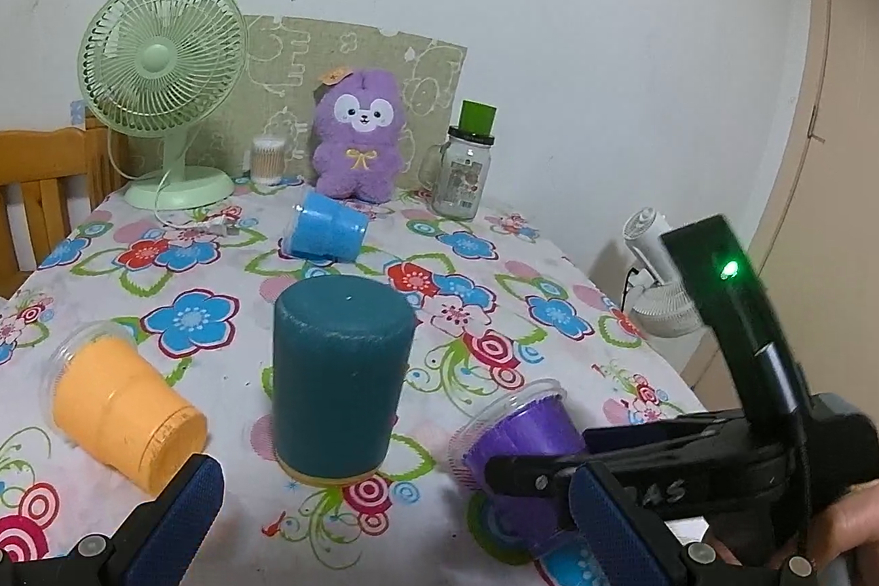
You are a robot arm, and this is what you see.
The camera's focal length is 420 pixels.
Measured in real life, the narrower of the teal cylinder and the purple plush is the teal cylinder.
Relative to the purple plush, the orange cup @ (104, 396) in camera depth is closer.
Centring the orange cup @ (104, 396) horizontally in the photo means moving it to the right.
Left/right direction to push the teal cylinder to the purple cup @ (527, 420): right.
